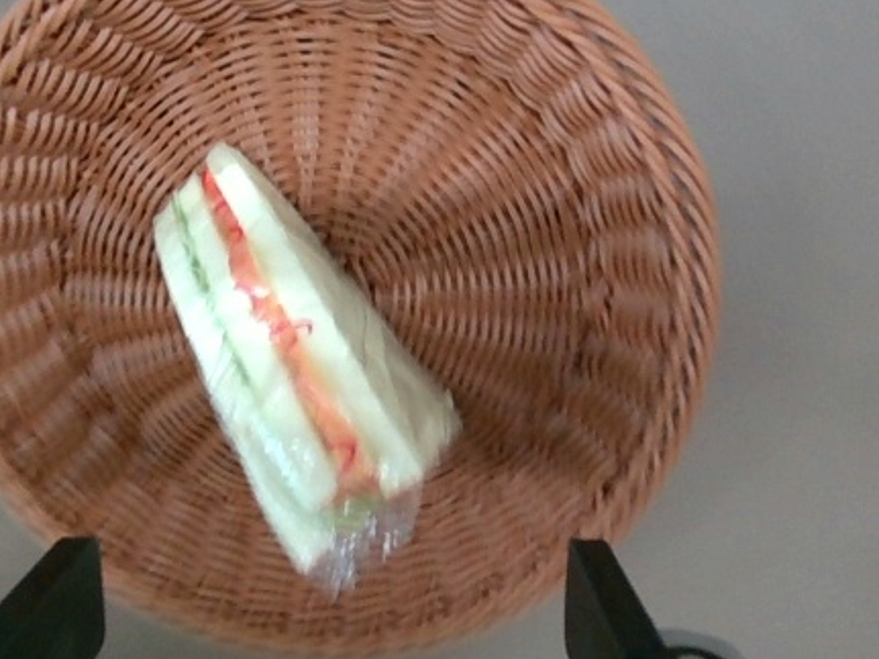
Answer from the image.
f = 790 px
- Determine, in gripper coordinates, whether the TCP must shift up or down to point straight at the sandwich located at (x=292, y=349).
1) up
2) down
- 1)
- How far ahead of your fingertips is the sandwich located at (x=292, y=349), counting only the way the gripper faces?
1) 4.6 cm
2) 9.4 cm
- 2)
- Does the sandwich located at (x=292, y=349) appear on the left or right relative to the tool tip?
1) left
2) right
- 1)
